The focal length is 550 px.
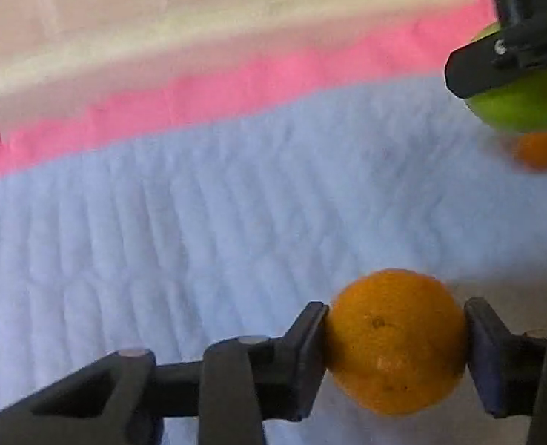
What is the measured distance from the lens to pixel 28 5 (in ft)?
1.040

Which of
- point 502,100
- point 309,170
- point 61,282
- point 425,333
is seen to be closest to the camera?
point 425,333

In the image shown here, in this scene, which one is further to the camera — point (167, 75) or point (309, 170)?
point (167, 75)

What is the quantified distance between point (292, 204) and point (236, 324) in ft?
0.239

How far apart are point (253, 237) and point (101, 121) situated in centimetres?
12.9

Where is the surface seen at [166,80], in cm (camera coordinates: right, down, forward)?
(-7.6, -9.5, 36.7)

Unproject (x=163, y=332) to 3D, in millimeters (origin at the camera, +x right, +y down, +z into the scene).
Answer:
(-50, 49, 241)

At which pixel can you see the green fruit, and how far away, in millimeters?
(531,104), 182 millimeters

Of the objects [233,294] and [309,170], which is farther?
[309,170]

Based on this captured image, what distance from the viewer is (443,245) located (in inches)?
10.40

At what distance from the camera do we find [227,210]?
11.27 inches

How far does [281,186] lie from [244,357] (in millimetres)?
197

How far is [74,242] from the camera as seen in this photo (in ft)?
0.872

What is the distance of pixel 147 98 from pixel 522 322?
0.845ft

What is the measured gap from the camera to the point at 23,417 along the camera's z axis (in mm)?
75

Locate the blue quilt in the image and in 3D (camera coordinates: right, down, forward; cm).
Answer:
(113, 226), at (-8.3, 0.3, 27.5)

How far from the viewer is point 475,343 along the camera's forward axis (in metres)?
0.121

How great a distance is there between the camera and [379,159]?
299mm

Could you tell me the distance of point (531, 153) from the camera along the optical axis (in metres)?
0.287
